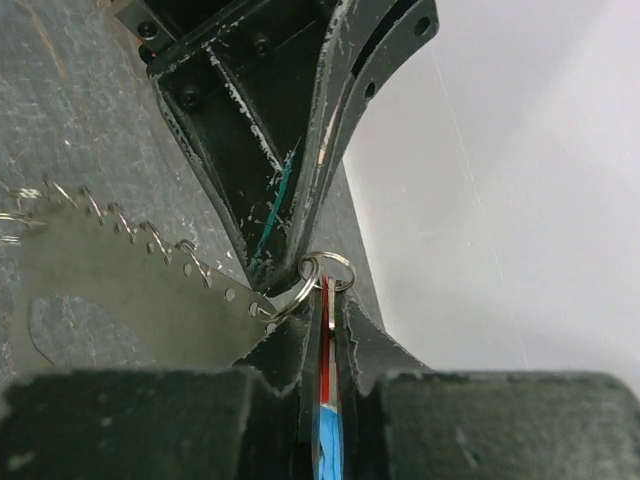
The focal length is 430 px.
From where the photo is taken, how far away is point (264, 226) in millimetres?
132

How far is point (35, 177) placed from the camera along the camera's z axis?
42.5 cm

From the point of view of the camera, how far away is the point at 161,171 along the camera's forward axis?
0.541m

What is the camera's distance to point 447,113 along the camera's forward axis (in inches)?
31.33

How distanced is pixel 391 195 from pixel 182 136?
0.745 meters

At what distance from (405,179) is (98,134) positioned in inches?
21.56

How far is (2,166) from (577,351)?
2.600 ft

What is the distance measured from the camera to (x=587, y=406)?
0.104ft

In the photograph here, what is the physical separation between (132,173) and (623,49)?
72.2cm

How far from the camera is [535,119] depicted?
71.0 cm

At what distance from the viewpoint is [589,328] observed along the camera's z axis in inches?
26.12

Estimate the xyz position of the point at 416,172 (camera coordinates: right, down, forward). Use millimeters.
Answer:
(188, -131, 833)

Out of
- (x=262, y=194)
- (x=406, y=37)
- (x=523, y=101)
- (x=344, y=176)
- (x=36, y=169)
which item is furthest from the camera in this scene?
(x=344, y=176)

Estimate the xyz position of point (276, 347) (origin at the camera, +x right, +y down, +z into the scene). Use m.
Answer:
(-0.009, 0.022, 0.089)

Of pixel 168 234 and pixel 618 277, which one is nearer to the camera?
pixel 168 234

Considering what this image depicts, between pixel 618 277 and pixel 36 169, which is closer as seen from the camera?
pixel 36 169

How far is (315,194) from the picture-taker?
0.445 ft
